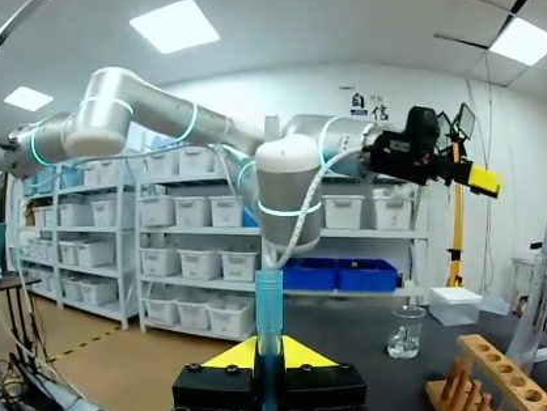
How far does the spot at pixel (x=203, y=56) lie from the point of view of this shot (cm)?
It's roughly 244.2 cm from the lens.
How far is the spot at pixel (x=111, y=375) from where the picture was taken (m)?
It's roughly 1.330 m from the lens.
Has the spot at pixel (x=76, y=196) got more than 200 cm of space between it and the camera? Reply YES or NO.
YES
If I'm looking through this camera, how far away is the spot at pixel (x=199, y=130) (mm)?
Depth: 634 mm.
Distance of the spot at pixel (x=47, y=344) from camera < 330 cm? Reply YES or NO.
YES
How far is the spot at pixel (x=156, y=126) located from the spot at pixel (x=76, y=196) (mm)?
Straight line: 3241 mm.
